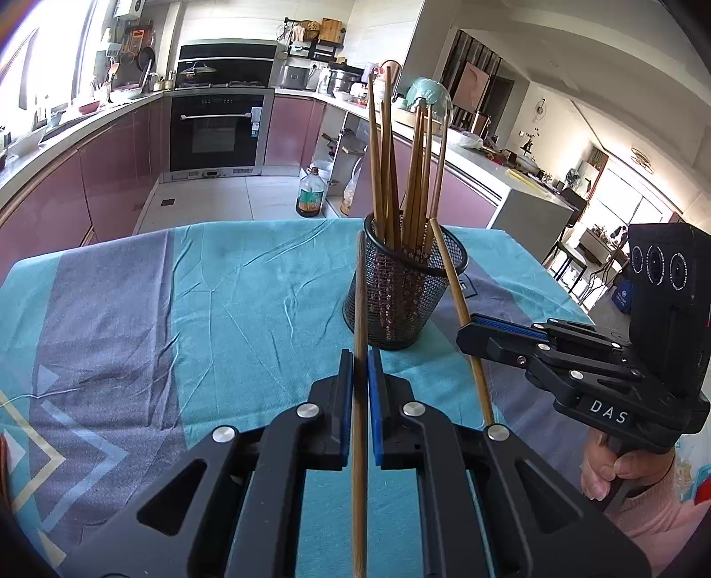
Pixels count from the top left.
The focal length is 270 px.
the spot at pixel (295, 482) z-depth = 5 centimeters
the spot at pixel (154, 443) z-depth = 12 centimeters
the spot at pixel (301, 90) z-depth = 182 centimeters
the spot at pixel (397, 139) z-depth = 106 centimeters
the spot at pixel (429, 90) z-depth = 129 centimeters
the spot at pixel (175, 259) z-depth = 24 centimeters
